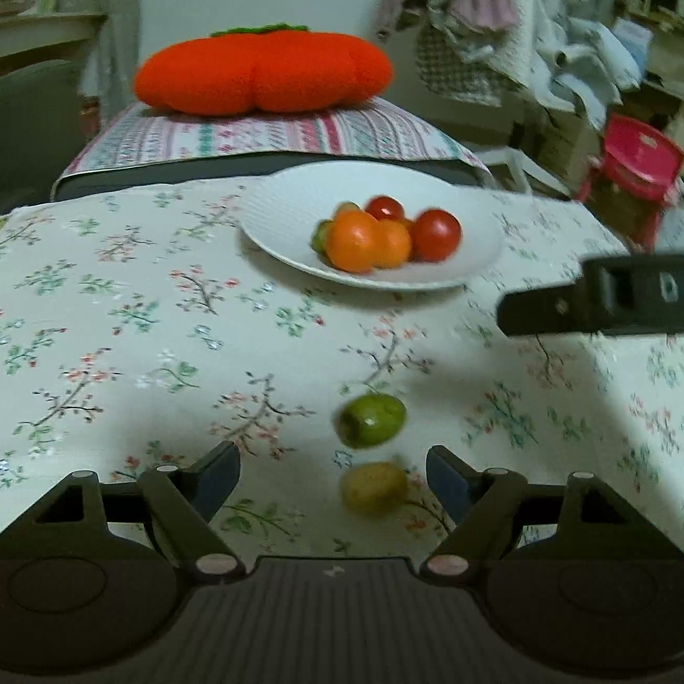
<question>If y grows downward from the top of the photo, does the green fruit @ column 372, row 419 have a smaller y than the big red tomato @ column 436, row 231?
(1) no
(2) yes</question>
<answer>(1)</answer>
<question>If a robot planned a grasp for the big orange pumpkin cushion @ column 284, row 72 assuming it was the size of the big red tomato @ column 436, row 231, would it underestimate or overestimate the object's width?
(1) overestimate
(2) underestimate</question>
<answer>(2)</answer>
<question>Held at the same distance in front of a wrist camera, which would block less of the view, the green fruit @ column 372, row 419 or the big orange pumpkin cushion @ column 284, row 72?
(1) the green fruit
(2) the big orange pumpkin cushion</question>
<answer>(1)</answer>
